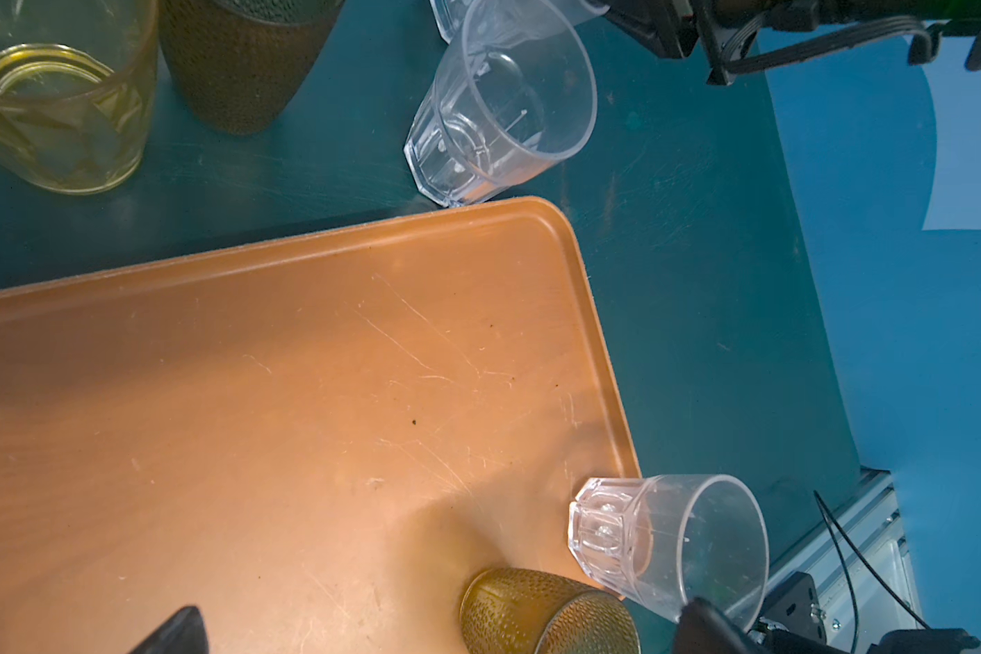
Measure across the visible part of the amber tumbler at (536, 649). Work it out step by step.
True span ≈ 8.9 cm
Opposite edges: (468, 649), (639, 649)
Apparent span = 639 − 468 = 171 px
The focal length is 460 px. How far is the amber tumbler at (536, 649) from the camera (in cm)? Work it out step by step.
Depth = focal length × true span ÷ apparent span = 460 × 8.9 ÷ 171 = 23.9 cm
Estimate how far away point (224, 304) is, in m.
0.235
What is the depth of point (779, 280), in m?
0.479
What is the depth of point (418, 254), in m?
0.288
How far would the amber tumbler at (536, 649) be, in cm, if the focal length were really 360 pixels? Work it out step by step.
Depth = focal length × true span ÷ apparent span = 360 × 8.9 ÷ 171 = 18.7 cm
